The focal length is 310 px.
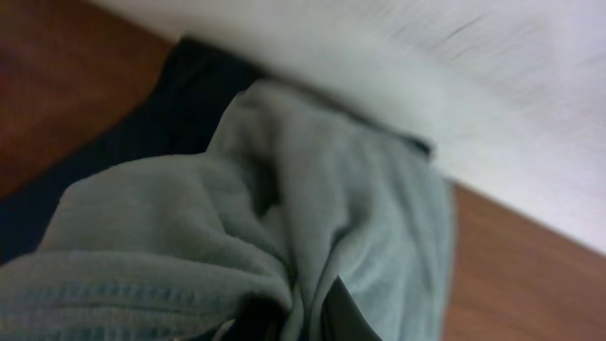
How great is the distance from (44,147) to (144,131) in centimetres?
8.5

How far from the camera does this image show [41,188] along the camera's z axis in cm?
18.6

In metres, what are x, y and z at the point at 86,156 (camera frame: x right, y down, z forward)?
(-0.143, -0.010, 0.200)

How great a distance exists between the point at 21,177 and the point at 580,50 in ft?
1.190

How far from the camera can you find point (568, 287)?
31.2 centimetres

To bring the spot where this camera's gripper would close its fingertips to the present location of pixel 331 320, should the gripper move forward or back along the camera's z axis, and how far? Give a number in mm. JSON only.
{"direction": "back", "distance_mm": 33}

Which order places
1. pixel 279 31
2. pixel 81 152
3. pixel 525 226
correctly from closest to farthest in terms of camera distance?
pixel 81 152
pixel 279 31
pixel 525 226

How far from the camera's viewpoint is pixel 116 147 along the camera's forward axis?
206 millimetres

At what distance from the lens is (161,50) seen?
0.907 ft

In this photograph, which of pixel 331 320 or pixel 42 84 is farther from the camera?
pixel 42 84

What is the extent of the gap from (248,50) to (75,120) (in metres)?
0.149

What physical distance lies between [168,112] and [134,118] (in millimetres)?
23

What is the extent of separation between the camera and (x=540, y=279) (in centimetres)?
30.7

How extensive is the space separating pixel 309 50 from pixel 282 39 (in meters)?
0.022

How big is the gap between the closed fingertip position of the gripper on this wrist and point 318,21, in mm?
173

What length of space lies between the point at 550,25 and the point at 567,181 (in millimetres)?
160

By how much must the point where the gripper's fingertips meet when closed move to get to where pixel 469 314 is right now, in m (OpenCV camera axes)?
(0.151, 0.097, 0.183)

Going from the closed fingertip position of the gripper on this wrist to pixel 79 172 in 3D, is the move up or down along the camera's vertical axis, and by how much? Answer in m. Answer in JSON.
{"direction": "up", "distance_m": 0.033}

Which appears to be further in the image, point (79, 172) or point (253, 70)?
point (253, 70)

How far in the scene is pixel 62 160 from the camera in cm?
19.6

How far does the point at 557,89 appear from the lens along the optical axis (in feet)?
0.600

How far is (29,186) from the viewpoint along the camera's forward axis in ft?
0.610

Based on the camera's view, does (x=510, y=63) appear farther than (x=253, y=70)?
No

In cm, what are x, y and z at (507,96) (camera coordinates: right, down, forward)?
(13.3, -4.9, 20.0)

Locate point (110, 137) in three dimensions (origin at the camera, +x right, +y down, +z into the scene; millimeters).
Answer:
(-133, -23, 209)

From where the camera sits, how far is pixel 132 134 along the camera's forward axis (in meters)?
0.214

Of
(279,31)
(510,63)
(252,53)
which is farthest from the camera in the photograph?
(252,53)
